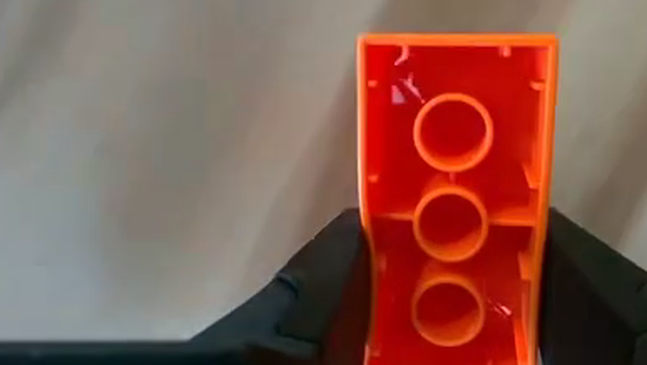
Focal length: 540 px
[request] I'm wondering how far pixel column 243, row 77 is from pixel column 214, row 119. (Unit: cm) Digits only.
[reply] 1.2
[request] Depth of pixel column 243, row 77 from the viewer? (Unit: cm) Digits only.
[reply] 13.4
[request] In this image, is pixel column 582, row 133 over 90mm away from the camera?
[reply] yes
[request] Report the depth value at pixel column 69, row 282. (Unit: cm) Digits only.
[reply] 14.0
